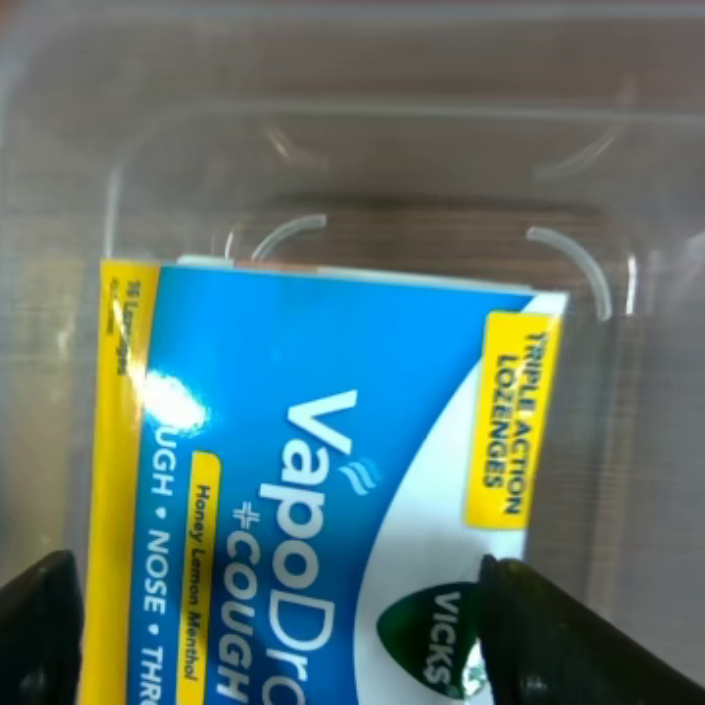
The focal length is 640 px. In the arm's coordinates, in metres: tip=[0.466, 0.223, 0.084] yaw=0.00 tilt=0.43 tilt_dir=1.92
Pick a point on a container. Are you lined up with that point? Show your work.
Container: pixel (604, 149)
Where the gripper would land: (305, 556)
Offset right in the image ~ 0.069 m
Offset up in the image ~ 0.087 m
Image right, in the arm's axes = (cos(yaw), sin(yaw)) = (cos(0.00), sin(0.00)) = (1.000, 0.000)
Image up, in the arm's axes = (-sin(yaw), cos(yaw)) = (0.000, 1.000)
Move = offset right * image right + offset up * image up = 0.069 * (1.000, 0.000) + 0.087 * (0.000, 1.000) = (0.069, 0.087) m
New position = tip + move = (0.466, 0.223) + (0.069, 0.087) = (0.535, 0.310) m
Length of the move = sqrt(0.069**2 + 0.087**2) = 0.111 m
Lined up (within 0.02 m)? 0.111 >= 0.02, so no
